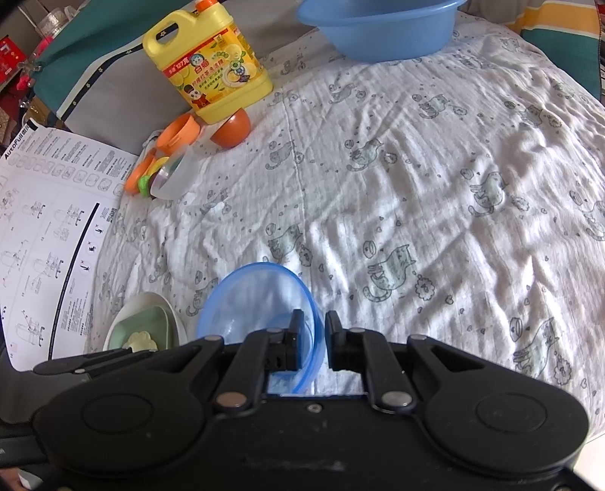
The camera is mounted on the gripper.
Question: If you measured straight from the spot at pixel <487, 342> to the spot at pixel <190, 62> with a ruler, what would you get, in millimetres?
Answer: Just about 518 mm.

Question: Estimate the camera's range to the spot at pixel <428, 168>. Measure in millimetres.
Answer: Maybe 229 mm.

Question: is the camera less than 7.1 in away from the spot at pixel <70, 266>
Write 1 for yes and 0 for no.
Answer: 0

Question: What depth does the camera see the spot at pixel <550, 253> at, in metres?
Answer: It's roughly 0.150 m from the lens.

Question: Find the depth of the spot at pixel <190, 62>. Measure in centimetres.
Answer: I'd say 34.8 cm.

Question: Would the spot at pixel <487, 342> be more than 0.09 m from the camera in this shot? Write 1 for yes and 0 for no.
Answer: 1

